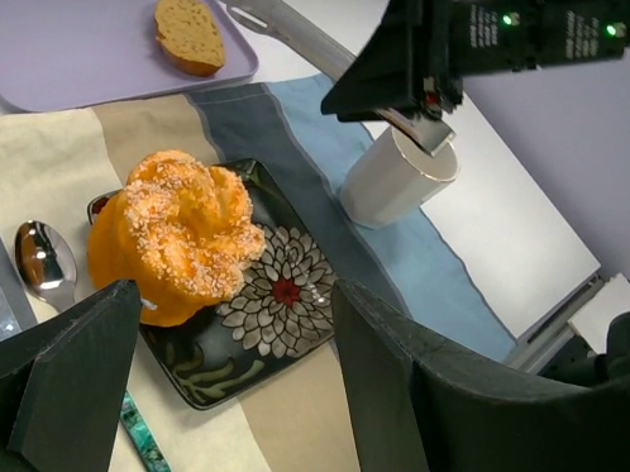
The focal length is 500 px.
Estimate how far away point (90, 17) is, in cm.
53.0
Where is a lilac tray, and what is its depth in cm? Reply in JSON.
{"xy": [56, 27], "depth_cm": 50.3}
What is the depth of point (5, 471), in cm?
7.0
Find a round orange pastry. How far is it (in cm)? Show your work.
Pixel: (177, 233)
Endpoints: (116, 194), (241, 286)
Apparent span = sqrt((241 - 116)**2 + (286 - 194)**2) = 155 px
Actual span ~ 10.5 cm
Distance from the camera = focal length * actual span / apparent span = 500 * 10.5 / 155 = 33.9 cm
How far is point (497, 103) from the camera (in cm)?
79.2
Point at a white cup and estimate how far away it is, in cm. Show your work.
Pixel: (394, 176)
Endpoints: (373, 143), (418, 206)
Apparent span = sqrt((418 - 373)**2 + (206 - 143)**2) = 77 px
Actual span ~ 7.7 cm
Distance from the camera = focal length * actual span / apparent span = 500 * 7.7 / 77 = 50.0 cm
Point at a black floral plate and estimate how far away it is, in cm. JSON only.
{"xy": [237, 343], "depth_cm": 40.4}
